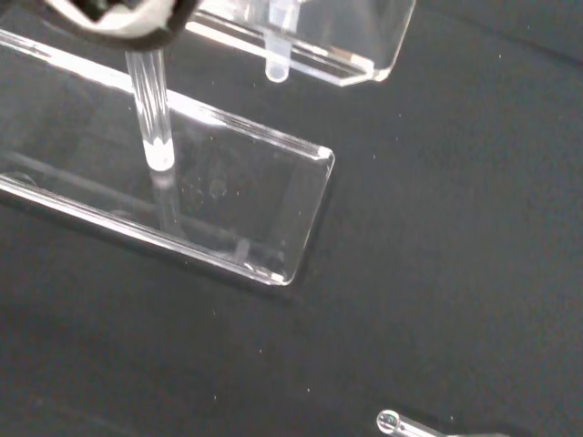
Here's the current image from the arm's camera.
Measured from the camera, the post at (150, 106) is 27.8cm away.
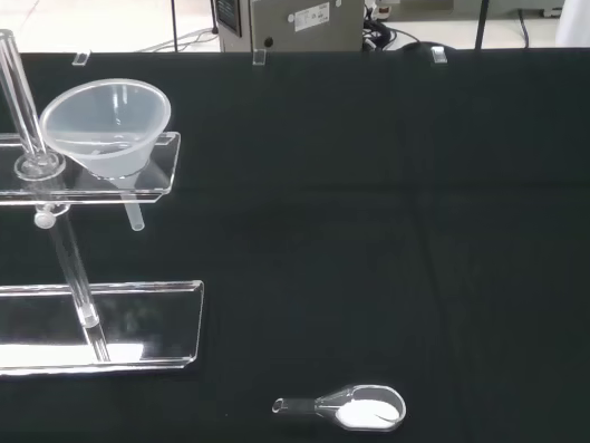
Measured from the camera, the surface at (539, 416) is 55.4cm away.
